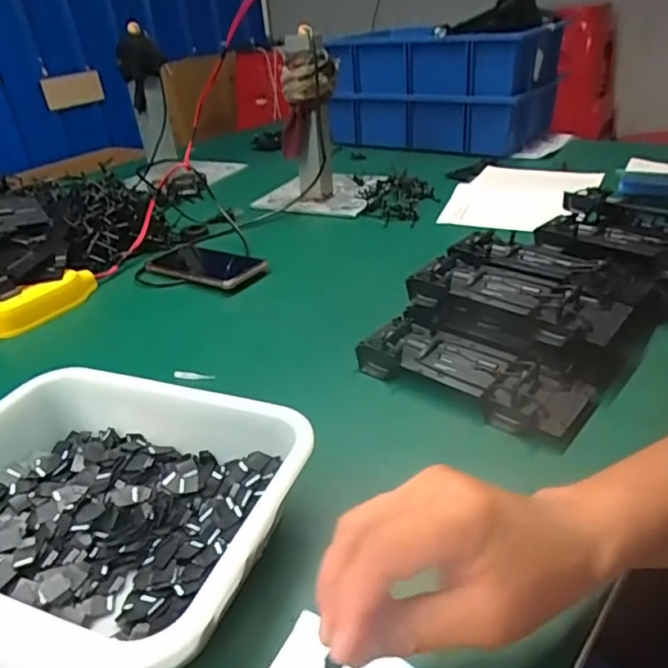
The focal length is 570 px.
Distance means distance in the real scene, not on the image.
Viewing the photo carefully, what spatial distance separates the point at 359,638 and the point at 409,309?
1.253 feet

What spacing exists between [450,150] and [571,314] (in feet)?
2.58

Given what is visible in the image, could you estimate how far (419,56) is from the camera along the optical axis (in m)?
1.15

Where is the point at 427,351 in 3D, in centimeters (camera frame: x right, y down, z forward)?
(8.5, 1.6, 51.4)

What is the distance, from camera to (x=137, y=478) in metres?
0.41

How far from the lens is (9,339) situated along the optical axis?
666 mm

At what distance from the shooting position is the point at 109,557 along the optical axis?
36.3cm

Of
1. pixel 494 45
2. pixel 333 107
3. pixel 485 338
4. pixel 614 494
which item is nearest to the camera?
pixel 614 494

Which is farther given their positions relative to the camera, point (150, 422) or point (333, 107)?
point (333, 107)

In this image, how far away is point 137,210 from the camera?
2.659ft

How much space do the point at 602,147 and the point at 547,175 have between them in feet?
0.73

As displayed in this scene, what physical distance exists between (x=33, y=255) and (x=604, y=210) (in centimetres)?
68.5

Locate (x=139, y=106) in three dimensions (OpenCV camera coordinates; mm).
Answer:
(-357, -418, 1043)

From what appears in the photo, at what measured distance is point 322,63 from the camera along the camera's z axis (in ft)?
2.75

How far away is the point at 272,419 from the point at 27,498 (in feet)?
0.59

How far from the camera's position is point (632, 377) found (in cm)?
50.0

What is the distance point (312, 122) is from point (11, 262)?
469mm

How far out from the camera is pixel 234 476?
0.39 meters

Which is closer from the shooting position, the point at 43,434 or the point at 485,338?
the point at 43,434

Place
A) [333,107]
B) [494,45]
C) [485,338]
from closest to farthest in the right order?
[485,338], [494,45], [333,107]

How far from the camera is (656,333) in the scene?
0.55 meters

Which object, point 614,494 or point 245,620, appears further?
point 245,620

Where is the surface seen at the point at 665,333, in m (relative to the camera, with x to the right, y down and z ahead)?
(0.318, 0.000, 0.544)
